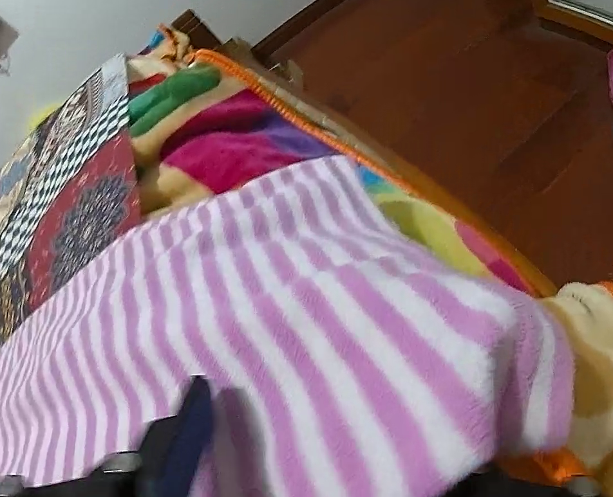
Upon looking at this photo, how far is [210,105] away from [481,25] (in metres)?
1.039

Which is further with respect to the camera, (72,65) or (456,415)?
(72,65)

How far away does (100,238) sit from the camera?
0.310 meters

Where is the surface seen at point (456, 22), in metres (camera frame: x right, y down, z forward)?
(0.476, -0.730, 1.057)

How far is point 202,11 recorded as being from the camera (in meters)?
1.379

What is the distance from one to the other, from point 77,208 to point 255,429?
35.8cm

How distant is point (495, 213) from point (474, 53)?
54.7cm

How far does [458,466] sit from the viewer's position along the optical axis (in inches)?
2.79

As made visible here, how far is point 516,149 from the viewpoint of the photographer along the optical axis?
74.0 centimetres

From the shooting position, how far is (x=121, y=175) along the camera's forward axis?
344mm

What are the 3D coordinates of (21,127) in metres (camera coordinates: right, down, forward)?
(-1.164, -0.543, 1.289)

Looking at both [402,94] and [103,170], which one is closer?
[103,170]

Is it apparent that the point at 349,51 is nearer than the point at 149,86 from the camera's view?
No

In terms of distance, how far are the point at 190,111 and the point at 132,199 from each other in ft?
0.364

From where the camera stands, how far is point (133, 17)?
4.171 ft

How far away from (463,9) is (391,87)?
450mm

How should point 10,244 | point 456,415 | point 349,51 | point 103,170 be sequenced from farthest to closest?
point 349,51, point 10,244, point 103,170, point 456,415

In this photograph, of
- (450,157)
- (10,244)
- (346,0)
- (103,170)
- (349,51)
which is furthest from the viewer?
(346,0)

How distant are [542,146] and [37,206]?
0.901 metres

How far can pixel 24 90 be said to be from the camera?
1.217m

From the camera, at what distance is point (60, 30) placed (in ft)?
3.796

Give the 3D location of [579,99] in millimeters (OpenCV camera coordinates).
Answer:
(616, -357, 702)

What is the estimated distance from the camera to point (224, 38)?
1.489 metres
